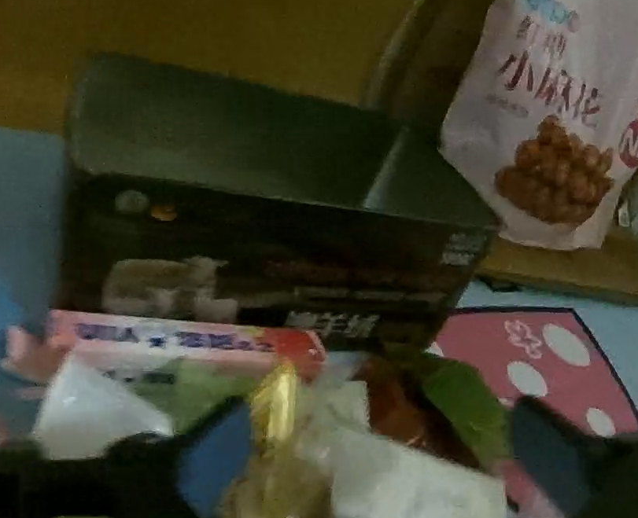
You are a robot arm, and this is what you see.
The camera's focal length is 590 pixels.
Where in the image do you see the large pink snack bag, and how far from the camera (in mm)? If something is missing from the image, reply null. [565, 108], 407 millimetres
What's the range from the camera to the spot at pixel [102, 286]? The spot at pixel [102, 286] has a depth from the camera of 226 millimetres.
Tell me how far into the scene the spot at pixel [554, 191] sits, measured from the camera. From the viewpoint of this photo, the spot at pixel [554, 191] is 438 millimetres away.
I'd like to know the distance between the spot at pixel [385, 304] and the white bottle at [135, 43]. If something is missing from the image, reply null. null
